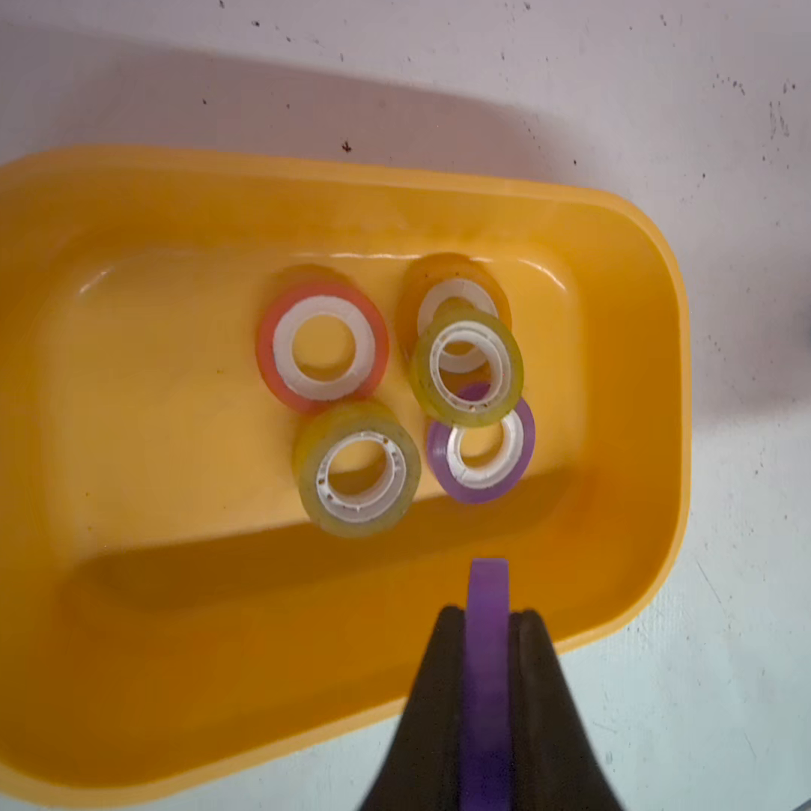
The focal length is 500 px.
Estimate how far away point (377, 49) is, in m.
0.217
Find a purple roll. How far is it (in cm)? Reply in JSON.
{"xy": [473, 484], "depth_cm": 23.6}
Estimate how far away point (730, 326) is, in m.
0.315
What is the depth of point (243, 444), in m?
0.202
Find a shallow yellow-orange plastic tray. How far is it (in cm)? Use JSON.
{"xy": [148, 634], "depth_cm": 18.3}
